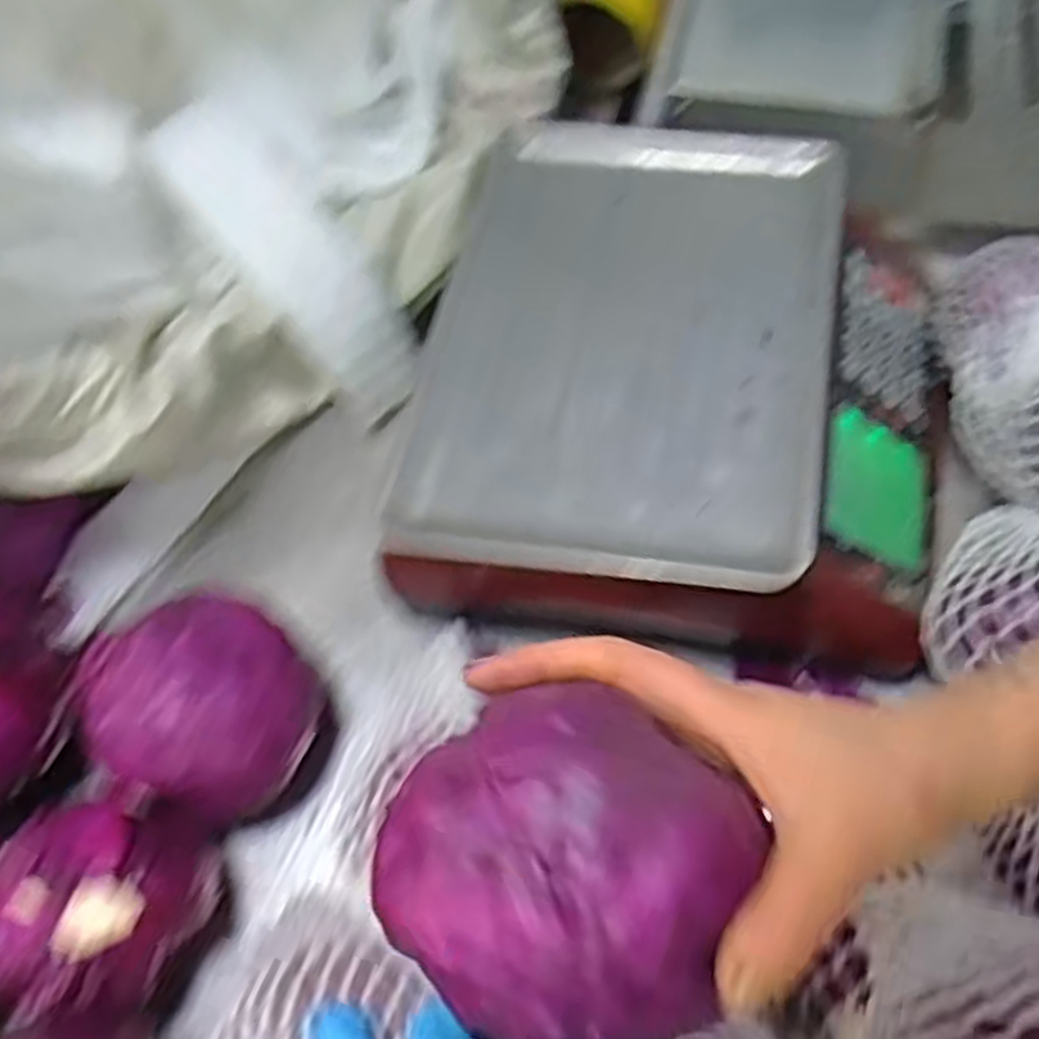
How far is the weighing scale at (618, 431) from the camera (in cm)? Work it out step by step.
Opposite edges: (662, 129), (662, 639)
True size ≈ 33.8 cm
Size in the image = 639 - 129 = 510 px
Focal length ≈ 920 px
Depth = focal length * true size / size in the image = 920 * 33.8 / 510 = 61.0 cm
